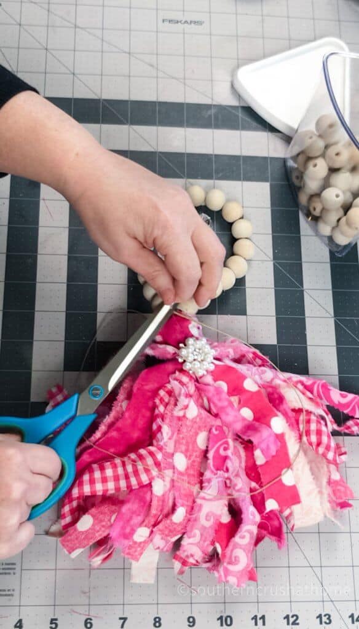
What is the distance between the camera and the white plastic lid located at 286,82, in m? 0.656 m
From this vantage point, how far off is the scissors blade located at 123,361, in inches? 21.8 in
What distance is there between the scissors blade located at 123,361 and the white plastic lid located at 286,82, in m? 0.275 m
